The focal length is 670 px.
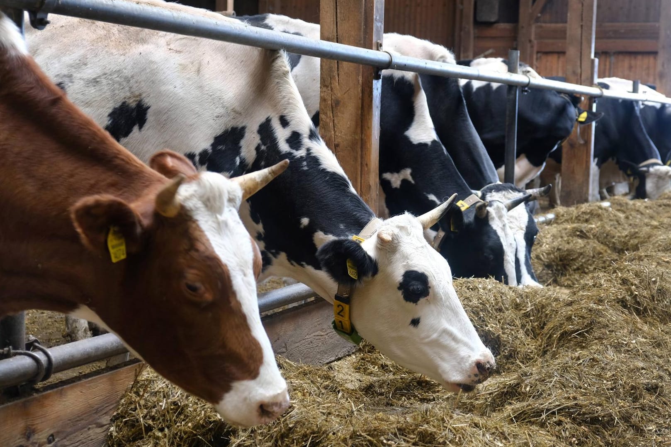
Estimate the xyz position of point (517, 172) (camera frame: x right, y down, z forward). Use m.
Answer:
(2.26, -0.63, 8.33)

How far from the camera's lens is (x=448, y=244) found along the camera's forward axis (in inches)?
191

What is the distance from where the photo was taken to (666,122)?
11.6 metres

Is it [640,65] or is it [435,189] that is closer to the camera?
[435,189]

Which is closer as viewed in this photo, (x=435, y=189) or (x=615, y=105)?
(x=435, y=189)

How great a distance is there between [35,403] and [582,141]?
7.71 meters

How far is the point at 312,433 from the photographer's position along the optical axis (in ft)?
8.23

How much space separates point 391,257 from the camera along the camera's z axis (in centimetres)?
301

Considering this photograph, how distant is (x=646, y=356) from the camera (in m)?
3.47

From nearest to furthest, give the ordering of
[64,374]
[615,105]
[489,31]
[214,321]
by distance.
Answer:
1. [214,321]
2. [64,374]
3. [615,105]
4. [489,31]

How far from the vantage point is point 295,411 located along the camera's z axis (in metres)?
2.63

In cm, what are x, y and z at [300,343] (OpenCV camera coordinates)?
(-19, 65, 362)

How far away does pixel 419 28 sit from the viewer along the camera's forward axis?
14508 mm

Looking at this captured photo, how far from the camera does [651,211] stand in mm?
8219

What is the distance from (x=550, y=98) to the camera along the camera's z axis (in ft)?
25.9

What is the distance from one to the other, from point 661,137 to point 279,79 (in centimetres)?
1024

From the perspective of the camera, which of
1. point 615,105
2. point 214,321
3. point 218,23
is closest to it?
point 214,321

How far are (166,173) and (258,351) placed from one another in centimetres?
63

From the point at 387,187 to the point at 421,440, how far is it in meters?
2.82

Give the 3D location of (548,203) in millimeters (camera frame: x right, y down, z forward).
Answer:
(3478, -331, 10914)

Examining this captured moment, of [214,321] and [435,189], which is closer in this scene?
[214,321]

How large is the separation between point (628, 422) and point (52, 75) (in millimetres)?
3099

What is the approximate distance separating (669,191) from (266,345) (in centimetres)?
939
